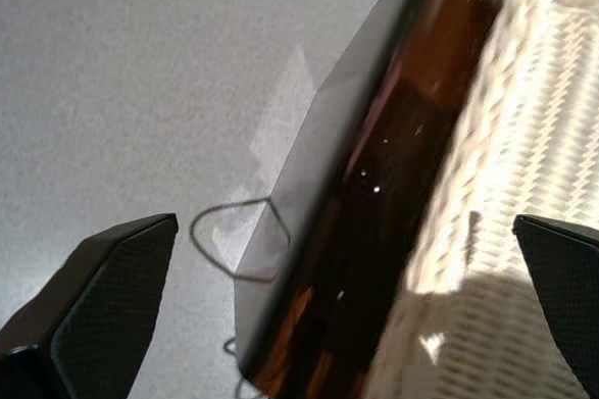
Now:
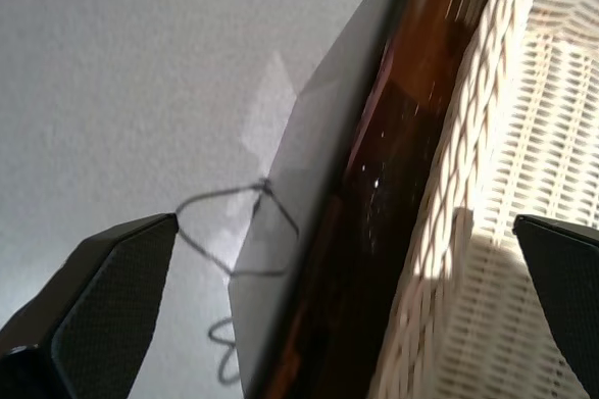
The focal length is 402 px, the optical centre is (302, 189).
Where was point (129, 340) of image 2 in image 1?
on the gripper
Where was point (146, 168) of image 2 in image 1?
[161, 154]
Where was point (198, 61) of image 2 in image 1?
[220, 51]
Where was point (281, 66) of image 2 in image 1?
[302, 61]
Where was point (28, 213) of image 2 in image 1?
[44, 190]
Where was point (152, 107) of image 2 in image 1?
[172, 94]
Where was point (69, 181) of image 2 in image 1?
[86, 161]
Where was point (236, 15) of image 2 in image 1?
[261, 8]
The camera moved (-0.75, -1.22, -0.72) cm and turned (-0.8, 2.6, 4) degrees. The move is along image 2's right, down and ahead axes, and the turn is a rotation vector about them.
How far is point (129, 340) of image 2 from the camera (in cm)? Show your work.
Match in image 1: it moves with the camera, so can't triangulate
Estimated depth ≈ 8.3 cm
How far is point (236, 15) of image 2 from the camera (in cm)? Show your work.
Match in image 1: (261, 8)
Lens distortion: small
Without the rotation = (261, 8) rotated by (0.8, -2.6, -4) degrees = (229, 4)
Disparity in y = 4 − 15 = -11 px
Pixels from centre = 4 − 189 = -185 px
Depth = (focal length × move down − pixels from centre × move ahead) / disparity = (402 × (-1.22) − (-185) × (-0.72)) / (-11) = (-490.44 − 133.2) / (-11) = -623.64 / (-11) = 56.7 cm
